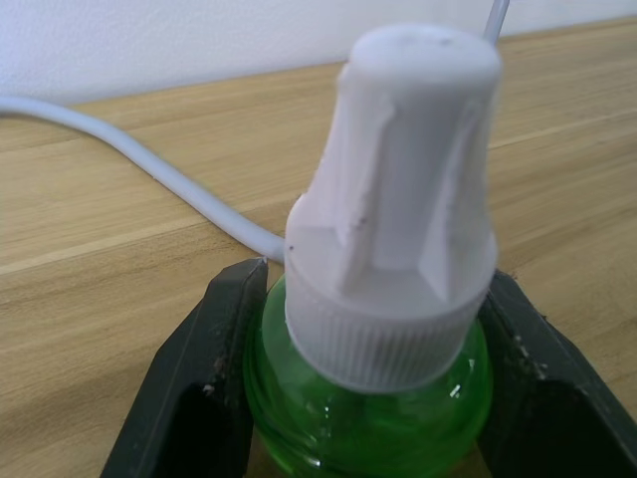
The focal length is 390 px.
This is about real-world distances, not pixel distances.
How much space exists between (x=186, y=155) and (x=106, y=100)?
2.95 inches

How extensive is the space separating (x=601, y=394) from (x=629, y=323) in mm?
63

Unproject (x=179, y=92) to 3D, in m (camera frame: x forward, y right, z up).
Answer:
(0.203, -0.070, 0.074)

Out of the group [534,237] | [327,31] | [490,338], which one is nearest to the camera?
[490,338]

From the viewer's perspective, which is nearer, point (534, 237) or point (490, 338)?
point (490, 338)

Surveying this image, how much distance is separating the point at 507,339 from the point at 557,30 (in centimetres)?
30.3

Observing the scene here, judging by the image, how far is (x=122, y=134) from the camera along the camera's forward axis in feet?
0.531

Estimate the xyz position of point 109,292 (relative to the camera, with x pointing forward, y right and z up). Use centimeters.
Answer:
(11.1, -5.8, -1.6)

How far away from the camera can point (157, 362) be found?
61 mm

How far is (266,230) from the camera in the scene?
125 millimetres

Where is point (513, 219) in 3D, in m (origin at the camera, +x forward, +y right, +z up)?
(0.133, 0.068, 0.005)

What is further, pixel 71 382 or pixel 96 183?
pixel 96 183

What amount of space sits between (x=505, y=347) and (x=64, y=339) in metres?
0.103

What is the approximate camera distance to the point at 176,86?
0.207m

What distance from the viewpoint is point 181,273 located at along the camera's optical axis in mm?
116

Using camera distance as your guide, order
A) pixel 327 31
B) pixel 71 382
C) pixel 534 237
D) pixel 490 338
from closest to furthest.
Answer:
1. pixel 490 338
2. pixel 71 382
3. pixel 534 237
4. pixel 327 31

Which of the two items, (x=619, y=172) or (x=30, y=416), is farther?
(x=619, y=172)

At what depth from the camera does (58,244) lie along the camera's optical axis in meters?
0.124

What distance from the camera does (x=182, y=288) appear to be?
11.2cm

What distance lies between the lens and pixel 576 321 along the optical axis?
10.4cm

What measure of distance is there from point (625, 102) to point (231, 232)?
22.1 centimetres

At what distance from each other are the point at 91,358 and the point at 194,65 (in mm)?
162

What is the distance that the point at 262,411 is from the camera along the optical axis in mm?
64
